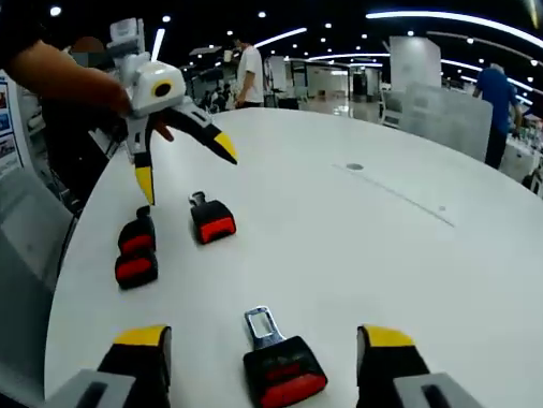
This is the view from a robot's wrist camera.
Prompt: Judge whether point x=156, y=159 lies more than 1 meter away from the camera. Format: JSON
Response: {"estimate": false}

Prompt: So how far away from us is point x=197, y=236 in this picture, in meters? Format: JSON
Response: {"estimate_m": 0.297}

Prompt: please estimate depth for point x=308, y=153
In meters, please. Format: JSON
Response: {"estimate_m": 0.581}

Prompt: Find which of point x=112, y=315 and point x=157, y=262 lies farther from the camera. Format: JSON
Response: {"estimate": "point x=157, y=262"}

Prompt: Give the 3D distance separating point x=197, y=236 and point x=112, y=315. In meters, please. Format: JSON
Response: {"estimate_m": 0.156}

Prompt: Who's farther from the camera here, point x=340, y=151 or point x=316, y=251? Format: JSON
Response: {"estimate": "point x=340, y=151"}

